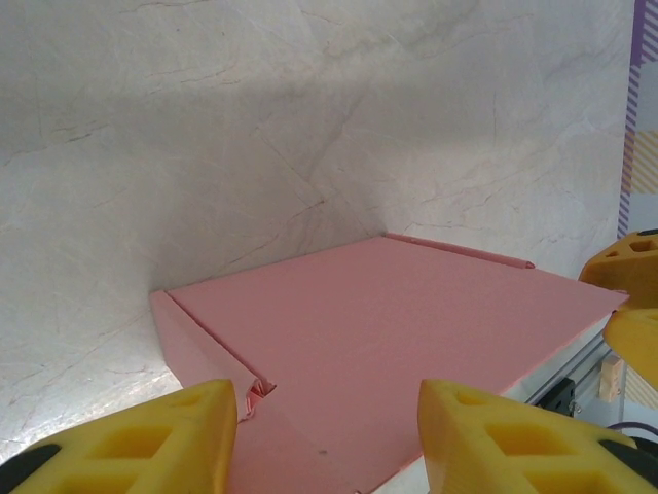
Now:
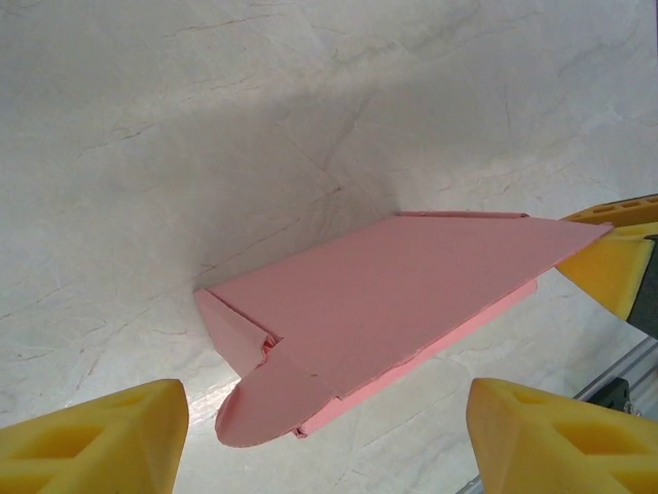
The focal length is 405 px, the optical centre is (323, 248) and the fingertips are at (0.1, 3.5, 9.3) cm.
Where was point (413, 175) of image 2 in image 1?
[400, 186]
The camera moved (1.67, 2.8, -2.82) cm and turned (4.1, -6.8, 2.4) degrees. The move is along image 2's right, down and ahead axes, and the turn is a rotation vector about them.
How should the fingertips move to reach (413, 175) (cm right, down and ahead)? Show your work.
Same point in image 1: (400, 186)
Lens distortion: small
With the camera's turn undone = (400, 186) rotated by (-4.1, 6.8, -2.4) degrees = (448, 210)
Disparity in x = 448 - 413 = 35 px
Pixels from centre = 448 - 323 = 125 px
Depth = (focal length · move right - pixels from centre · move ahead) / disparity = (405 · 1.67 - 125 · (-2.82)) / 35 = (676.35 - (-352.5)) / 35 = 1028.85 / 35 = 29.4 cm
Right of the camera = (x - centre x) · depth / focal length = (413 - 323) · 29.4 / 405 = 6.5 cm
Down from the camera = (y - centre y) · depth / focal length = (175 - 248) · 29.4 / 405 = -5.3 cm
From the fingertips = (right, down, depth) - fingertips = (6.5, -5.3, 29.4) - (0.1, 3.5, 9.3) = (6.4, -8.8, 20.1) cm
Between the fingers? no
